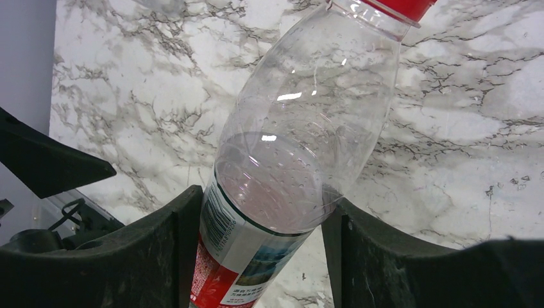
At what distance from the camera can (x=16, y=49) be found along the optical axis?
514 mm

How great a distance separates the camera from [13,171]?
21.0 cm

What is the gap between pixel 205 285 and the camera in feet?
0.45

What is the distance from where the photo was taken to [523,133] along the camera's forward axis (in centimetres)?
20.6

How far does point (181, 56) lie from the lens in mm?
366

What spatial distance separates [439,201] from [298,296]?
0.18 metres

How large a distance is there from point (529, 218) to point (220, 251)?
0.23 metres

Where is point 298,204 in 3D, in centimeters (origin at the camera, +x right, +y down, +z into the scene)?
(1.0, 2.0, 11.1)

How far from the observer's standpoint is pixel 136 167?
435 mm

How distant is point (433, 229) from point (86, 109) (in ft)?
1.82

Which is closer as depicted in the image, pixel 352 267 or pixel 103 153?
pixel 352 267

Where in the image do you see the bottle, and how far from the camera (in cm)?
(288,167), 11.2 cm

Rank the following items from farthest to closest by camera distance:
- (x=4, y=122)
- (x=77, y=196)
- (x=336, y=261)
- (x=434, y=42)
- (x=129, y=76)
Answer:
(x=77, y=196) → (x=129, y=76) → (x=434, y=42) → (x=4, y=122) → (x=336, y=261)

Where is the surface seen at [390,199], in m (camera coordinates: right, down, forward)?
(0.108, 0.041, 0.256)

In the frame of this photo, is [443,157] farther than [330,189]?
Yes

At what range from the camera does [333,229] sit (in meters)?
0.11

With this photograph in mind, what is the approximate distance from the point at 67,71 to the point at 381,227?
61.9 cm

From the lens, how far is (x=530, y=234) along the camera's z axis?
0.21 metres
